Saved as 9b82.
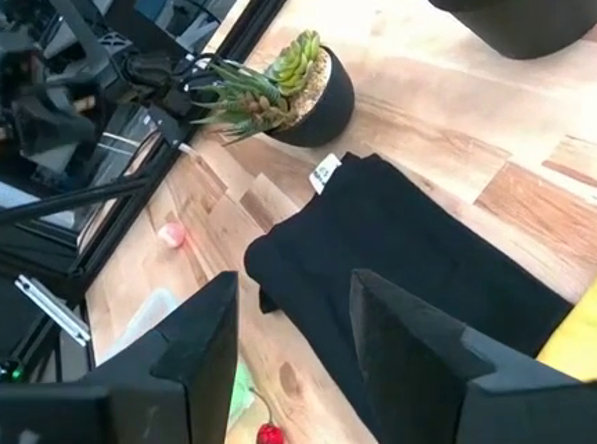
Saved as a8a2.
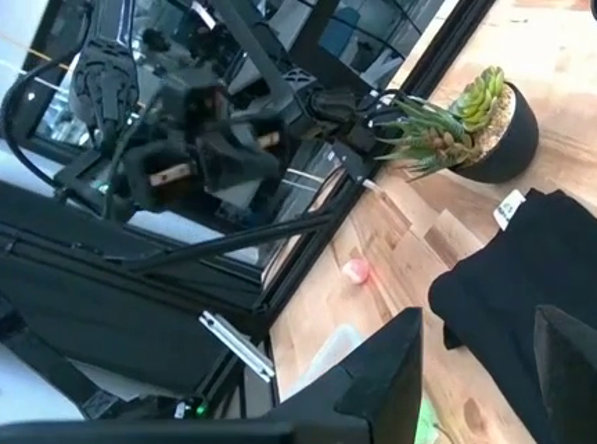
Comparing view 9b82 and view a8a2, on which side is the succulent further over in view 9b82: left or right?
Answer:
Left.
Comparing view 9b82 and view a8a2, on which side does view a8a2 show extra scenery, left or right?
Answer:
Left.
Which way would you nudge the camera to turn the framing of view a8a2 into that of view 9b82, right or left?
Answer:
Right.
